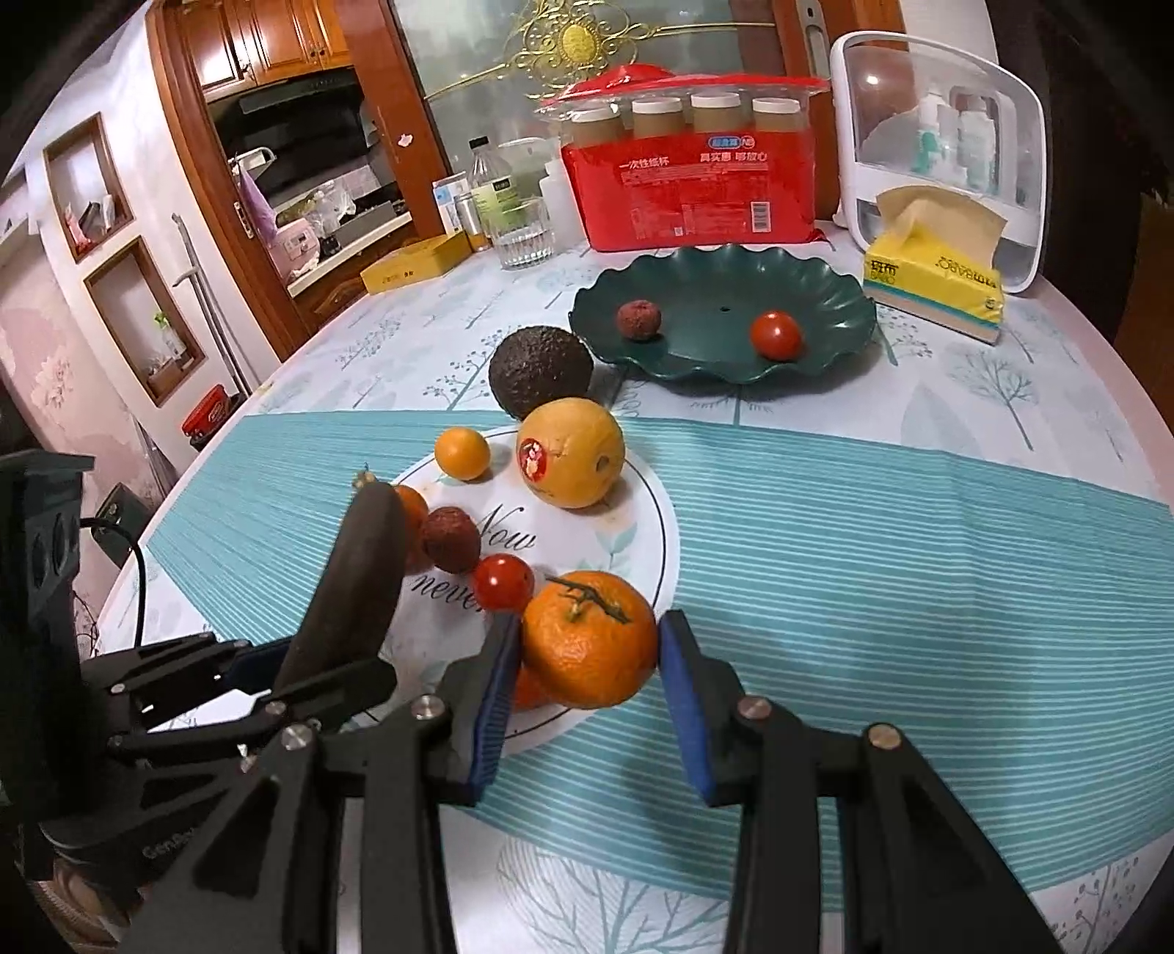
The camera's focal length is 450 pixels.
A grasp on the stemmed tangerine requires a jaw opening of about 35mm.
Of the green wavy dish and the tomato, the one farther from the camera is the green wavy dish.
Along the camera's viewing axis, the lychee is 303mm out.
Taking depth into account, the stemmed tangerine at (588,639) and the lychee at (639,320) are 260mm apart.
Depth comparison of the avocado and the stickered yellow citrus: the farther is the avocado.
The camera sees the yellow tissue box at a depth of 256mm.
